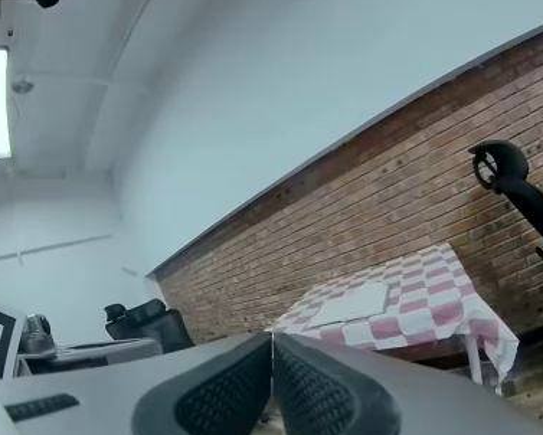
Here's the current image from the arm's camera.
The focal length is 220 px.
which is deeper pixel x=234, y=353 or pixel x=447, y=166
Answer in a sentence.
That's pixel x=447, y=166.

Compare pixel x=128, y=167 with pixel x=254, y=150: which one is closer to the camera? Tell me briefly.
Looks like pixel x=254, y=150.

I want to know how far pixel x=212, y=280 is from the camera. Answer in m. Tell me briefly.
Looks like 1.94 metres.

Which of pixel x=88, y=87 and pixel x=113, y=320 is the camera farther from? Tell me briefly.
Looks like pixel x=113, y=320.

